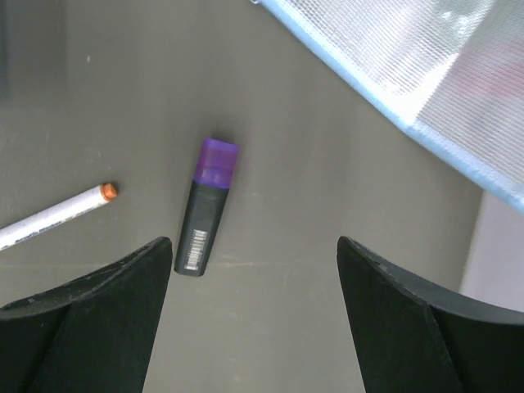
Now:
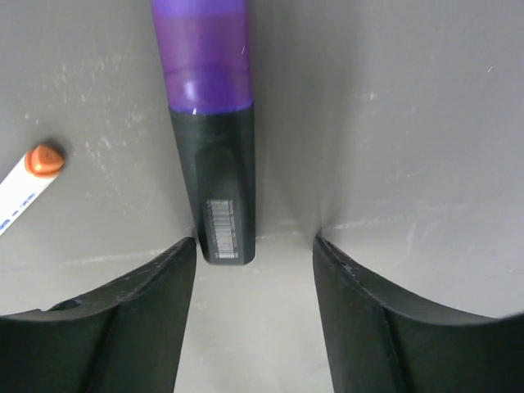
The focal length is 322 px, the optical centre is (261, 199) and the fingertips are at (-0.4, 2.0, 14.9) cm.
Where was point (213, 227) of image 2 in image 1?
[191, 246]
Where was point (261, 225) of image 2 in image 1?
[211, 256]
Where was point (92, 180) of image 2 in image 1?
[124, 210]
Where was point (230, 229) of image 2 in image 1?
[199, 249]
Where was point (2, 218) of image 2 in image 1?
[57, 219]
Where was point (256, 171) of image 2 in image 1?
[220, 221]
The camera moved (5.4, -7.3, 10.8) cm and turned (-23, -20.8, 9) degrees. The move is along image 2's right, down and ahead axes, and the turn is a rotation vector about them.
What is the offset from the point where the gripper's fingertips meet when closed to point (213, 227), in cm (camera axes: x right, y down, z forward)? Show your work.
Same point in image 1: (191, 246)
Lens distortion: small
Corrected for the turn = (191, 246) rotated by (23, 20.8, -9) degrees = (308, 115)
Parallax in y = 115 − 227 = -112 px
Pixels from centre = 115 − 199 = -84 px
Depth = (focal length × move down − pixels from centre × move ahead) ÷ parallax = (322 × (-7.3) − (-84) × 10.8) ÷ (-112) = (-2350.6 − (-907.2)) ÷ (-112) = -1443.4 ÷ (-112) = 12.9 cm
Right of the camera = (x − centre x) × depth ÷ focal length = (213 − 261) × 12.9 ÷ 322 = -1.9 cm
Down from the camera = (y − centre y) × depth ÷ focal length = (227 − 199) × 12.9 ÷ 322 = 1.1 cm
Offset = (right, down, depth) − fingertips = (-1.9, 1.1, 12.9) − (-0.4, 2.0, 14.9) = (-1.5, -0.9, -2.0) cm
Between the fingers? no
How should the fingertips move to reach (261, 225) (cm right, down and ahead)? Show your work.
Same point in image 1: (211, 256)
Lens distortion: small
Corrected for the turn = (211, 256) rotated by (23, 20.8, -9) degrees = (330, 122)
Parallax in y = 122 − 225 = -103 px
Pixels from centre = 122 − 199 = -77 px
Depth = (focal length × move down − pixels from centre × move ahead) ÷ parallax = (322 × (-7.3) − (-77) × 10.8) ÷ (-103) = (-2350.6 − (-831.6)) ÷ (-103) = -1519 ÷ (-103) = 14.7 cm
Right of the camera = (x − centre x) × depth ÷ focal length = (261 − 261) × 14.7 ÷ 322 = 0.0 cm
Down from the camera = (y − centre y) × depth ÷ focal length = (225 − 199) × 14.7 ÷ 322 = 1.2 cm
Offset = (right, down, depth) − fingertips = (0.0, 1.2, 14.7) − (-0.4, 2.0, 14.9) = (0.4, -0.8, -0.2) cm
Between the fingers? maybe
